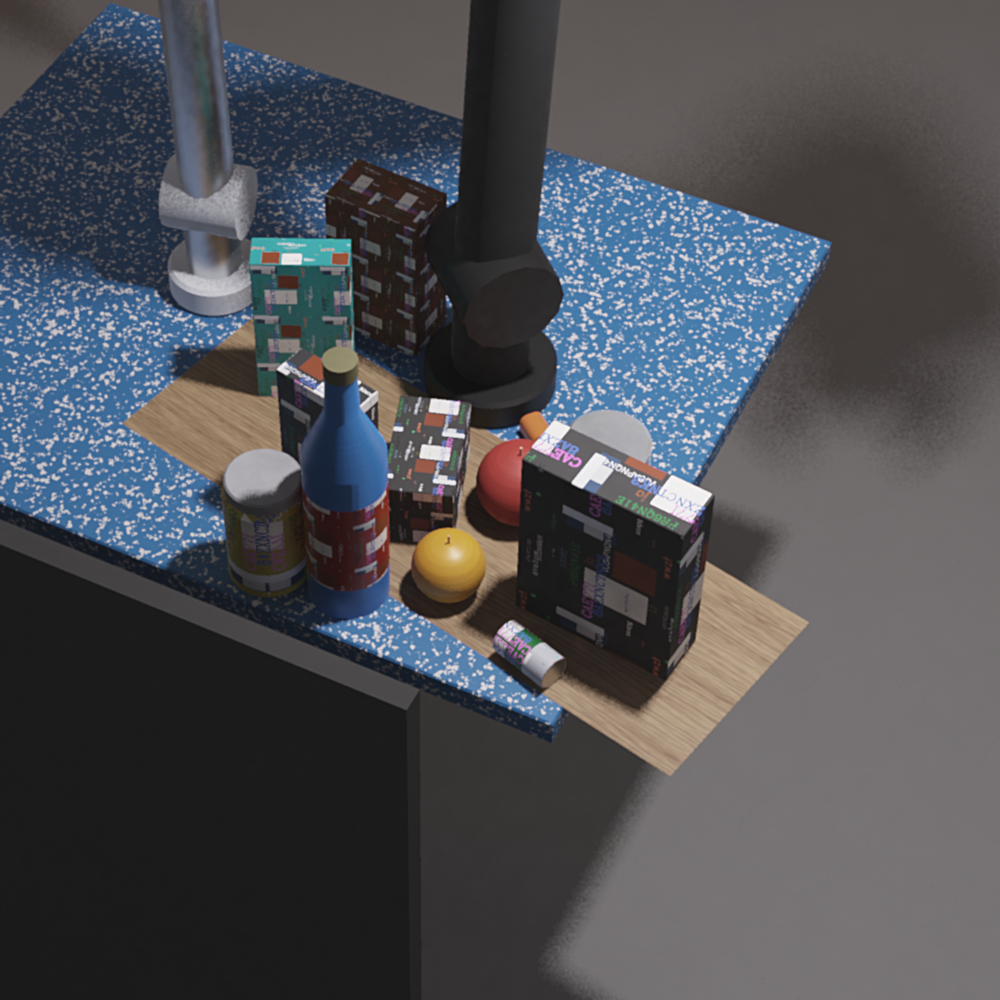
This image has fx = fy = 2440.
- How far away does the bottle at 345,498 sit from the point where this was shot?
Options: 2.11 m | 3.09 m
- 2.11 m
- Need the closer of the surface at 961,53 and the box at 299,301 to the camera.
Options: the surface at 961,53 | the box at 299,301
- the box at 299,301
- Report the depth value at the battery at 529,654.
Options: 1.33 m | 3.56 m | 2.18 m
- 2.18 m
- I'd like the distance from the camera to the surface at 385,501.
Options: 2.15 m | 3.36 m | 5.24 m
- 2.15 m
